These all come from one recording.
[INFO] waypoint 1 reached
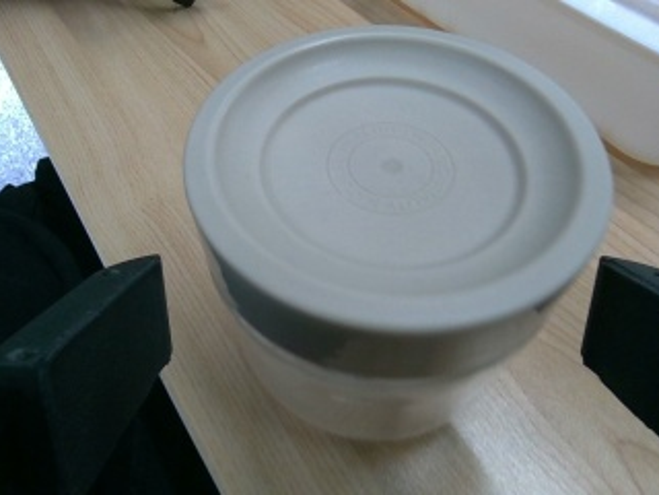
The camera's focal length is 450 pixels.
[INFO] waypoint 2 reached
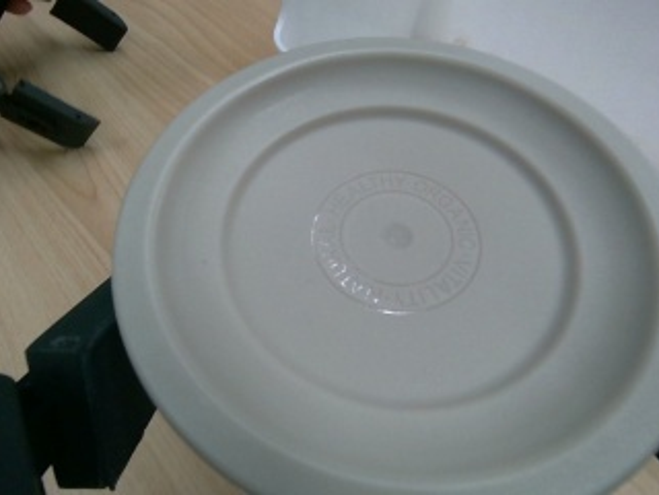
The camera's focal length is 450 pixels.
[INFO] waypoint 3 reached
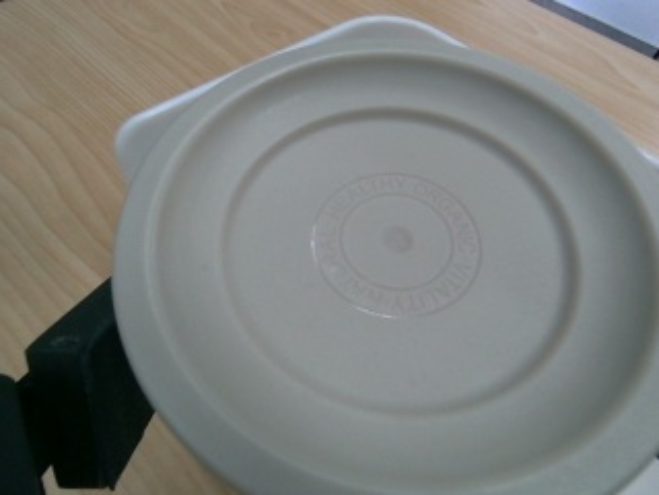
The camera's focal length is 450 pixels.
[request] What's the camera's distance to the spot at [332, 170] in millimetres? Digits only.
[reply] 83
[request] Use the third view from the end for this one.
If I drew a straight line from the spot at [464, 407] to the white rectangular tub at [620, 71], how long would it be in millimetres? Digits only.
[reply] 146
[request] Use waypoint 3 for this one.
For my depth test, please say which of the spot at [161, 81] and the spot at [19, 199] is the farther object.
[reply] spot at [161, 81]
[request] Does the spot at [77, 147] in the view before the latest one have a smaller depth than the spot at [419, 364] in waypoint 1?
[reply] no
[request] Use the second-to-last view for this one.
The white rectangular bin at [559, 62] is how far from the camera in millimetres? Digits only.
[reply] 253
